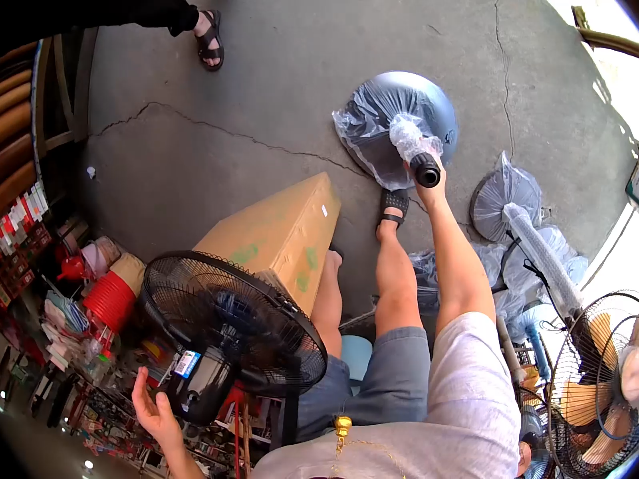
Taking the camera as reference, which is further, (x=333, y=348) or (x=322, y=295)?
(x=322, y=295)

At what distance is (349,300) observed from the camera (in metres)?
1.265

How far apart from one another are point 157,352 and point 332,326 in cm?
230.9

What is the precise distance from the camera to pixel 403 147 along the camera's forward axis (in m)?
0.468

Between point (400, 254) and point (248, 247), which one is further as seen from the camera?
point (400, 254)

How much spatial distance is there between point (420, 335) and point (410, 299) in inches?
4.09

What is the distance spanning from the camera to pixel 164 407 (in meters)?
0.235

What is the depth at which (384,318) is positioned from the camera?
1.818ft

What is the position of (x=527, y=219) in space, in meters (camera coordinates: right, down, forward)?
(0.730, -0.074, 0.631)

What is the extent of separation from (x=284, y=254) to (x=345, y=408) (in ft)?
1.206

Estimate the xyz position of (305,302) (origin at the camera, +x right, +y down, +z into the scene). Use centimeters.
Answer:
(-2.6, 12.2, 46.3)

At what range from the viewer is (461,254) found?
31.8 cm

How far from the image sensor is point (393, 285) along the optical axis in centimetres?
61.6

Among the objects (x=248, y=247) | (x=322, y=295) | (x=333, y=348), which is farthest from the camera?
(x=322, y=295)

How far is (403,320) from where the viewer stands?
515 mm

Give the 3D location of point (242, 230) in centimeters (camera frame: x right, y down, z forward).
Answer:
(-22.6, -2.6, 69.4)

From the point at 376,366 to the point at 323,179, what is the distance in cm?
58.9

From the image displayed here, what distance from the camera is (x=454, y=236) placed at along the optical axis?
1.126 feet

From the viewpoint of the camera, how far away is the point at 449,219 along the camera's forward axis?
372 millimetres

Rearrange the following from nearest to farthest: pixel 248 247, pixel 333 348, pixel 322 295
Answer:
1. pixel 248 247
2. pixel 333 348
3. pixel 322 295

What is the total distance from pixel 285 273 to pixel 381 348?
286 millimetres

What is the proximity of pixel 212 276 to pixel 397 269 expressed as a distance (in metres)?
0.487
